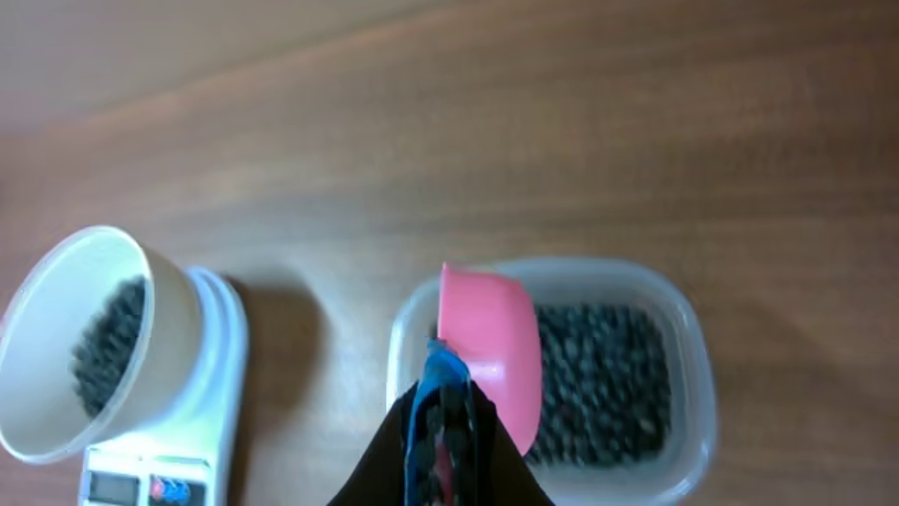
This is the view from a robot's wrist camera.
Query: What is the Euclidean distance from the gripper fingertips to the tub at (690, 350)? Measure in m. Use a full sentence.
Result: Distance from the claw tips to the tub at (690, 350) is estimated at 0.159 m.
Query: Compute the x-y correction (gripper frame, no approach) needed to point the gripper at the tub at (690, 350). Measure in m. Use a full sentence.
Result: The alignment correction needed for the tub at (690, 350) in the gripper frame is 0.112 m to the right and 0.056 m down.
